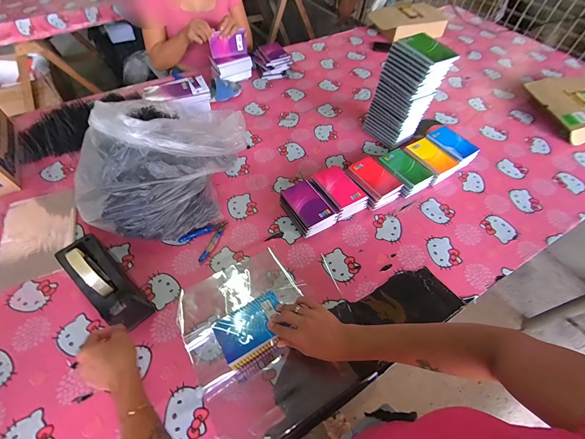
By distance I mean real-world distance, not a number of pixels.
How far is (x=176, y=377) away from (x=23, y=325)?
345mm

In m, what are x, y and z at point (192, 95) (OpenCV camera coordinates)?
(-0.294, -0.366, 0.835)

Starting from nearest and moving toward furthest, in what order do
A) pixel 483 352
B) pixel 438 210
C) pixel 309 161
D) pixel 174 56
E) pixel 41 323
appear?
pixel 483 352 < pixel 41 323 < pixel 438 210 < pixel 309 161 < pixel 174 56

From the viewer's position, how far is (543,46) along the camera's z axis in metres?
1.551

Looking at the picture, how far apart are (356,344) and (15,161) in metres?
1.052

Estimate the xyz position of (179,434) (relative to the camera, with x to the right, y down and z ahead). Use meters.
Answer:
(-0.192, 0.363, 0.478)

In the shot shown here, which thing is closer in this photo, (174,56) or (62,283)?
(62,283)

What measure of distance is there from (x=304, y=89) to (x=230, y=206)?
621 mm

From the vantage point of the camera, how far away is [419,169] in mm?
803

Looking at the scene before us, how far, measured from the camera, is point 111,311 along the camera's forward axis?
0.507 m

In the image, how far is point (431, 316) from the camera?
60.9 cm

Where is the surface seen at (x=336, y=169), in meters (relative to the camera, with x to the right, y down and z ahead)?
(0.123, -0.141, 0.791)

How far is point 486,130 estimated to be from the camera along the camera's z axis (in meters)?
1.001

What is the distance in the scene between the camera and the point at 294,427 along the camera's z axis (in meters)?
0.494

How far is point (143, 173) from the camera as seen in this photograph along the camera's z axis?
601mm

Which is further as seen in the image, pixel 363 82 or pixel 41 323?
pixel 363 82

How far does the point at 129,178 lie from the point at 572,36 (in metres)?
2.335

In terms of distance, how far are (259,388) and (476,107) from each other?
4.114 ft

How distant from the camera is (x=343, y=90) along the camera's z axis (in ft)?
3.632

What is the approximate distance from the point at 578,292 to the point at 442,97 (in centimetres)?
169.0

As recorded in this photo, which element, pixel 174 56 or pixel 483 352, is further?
pixel 174 56

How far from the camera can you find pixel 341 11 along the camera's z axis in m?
2.300

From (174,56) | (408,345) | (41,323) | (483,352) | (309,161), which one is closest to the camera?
(483,352)
